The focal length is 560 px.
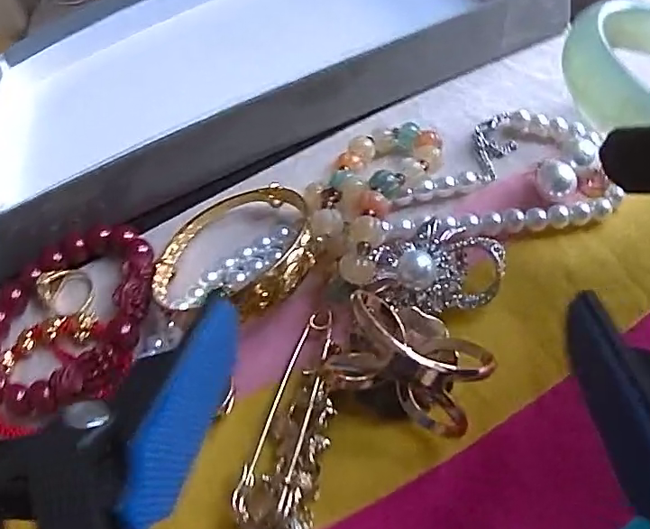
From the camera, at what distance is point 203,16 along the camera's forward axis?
0.301 metres

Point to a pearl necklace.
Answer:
(495, 200)

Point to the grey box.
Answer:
(260, 74)

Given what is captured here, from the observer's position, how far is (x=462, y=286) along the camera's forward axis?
0.503 ft

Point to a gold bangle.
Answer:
(233, 255)

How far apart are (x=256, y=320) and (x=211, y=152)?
0.234 ft

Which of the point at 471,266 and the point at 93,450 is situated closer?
the point at 93,450

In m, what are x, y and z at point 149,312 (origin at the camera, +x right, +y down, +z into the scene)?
(-0.057, 0.017, 0.175)

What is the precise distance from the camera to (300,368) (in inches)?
6.04

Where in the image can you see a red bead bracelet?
[62, 327]

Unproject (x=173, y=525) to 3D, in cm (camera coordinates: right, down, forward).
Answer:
(-4.3, 7.3, 13.8)

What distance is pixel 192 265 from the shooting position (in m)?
0.188

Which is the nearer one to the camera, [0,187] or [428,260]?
[428,260]

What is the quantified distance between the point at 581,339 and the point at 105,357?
0.135 meters

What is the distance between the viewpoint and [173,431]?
86 millimetres

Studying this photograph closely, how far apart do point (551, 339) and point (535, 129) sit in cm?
8.1

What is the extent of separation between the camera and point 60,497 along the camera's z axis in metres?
0.064

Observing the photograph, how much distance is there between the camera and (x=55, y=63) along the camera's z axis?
306 millimetres

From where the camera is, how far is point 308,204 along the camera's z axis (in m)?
0.177

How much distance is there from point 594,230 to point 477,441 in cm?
7.5
